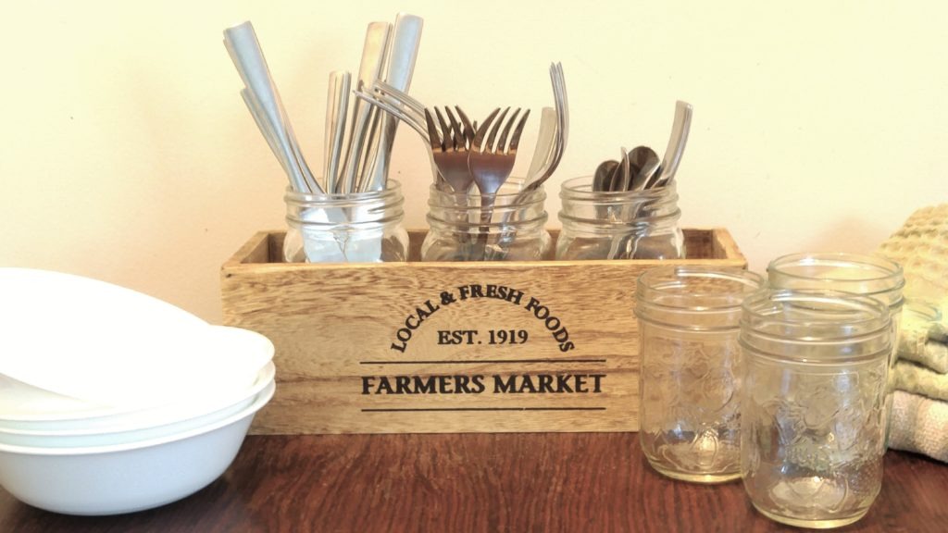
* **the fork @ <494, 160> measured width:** 0.029 m
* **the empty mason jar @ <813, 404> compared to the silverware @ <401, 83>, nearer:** The empty mason jar
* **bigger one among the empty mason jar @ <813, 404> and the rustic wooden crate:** The rustic wooden crate
